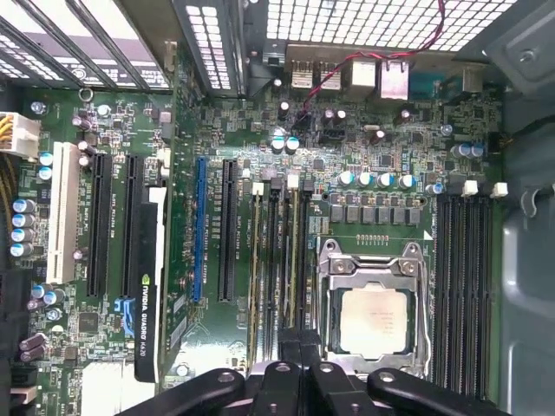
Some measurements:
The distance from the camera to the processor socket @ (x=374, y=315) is 9 in.
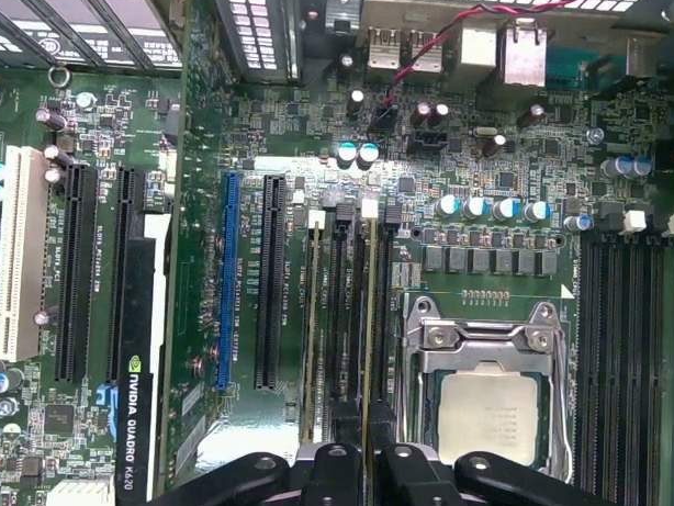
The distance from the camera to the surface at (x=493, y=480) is 4 in.
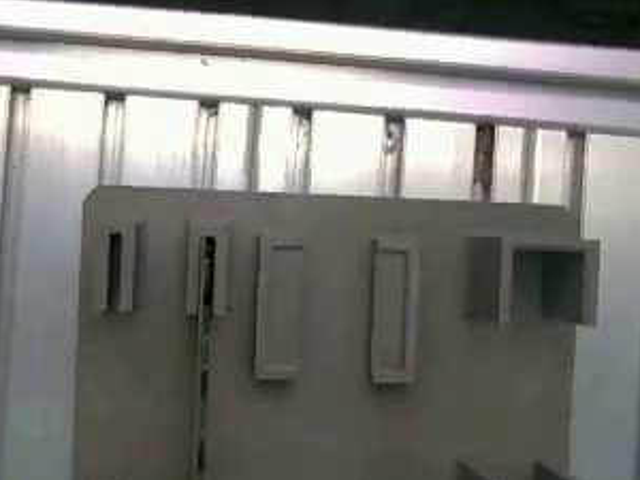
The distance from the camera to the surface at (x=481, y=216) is 14 in.
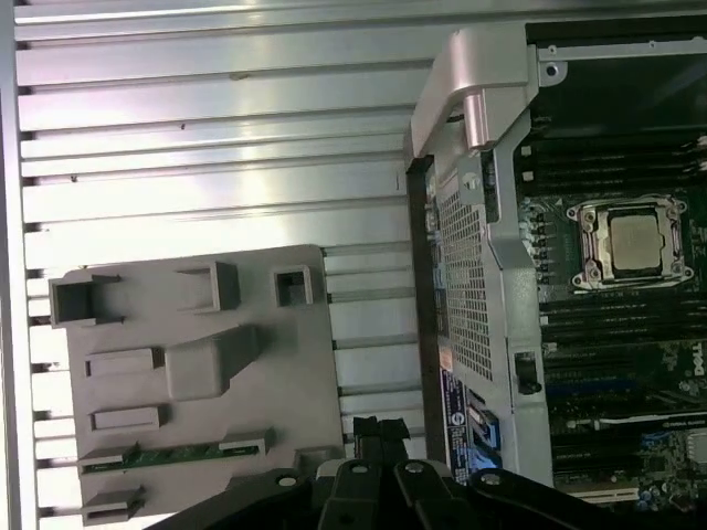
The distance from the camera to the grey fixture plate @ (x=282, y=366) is 14 in.
